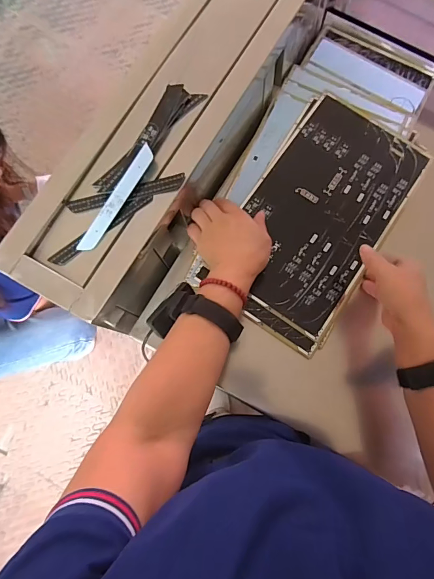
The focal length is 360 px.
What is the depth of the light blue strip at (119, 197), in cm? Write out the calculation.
Opposite edges: (150, 148), (82, 252)
Actual span ≈ 14.4 cm
Apparent span = sqrt((150 - 82)^2 + (252 - 148)^2) = 124 px
Distance = focal length * actual span / apparent span = 360 * 14.4 / 124 = 41.8 cm
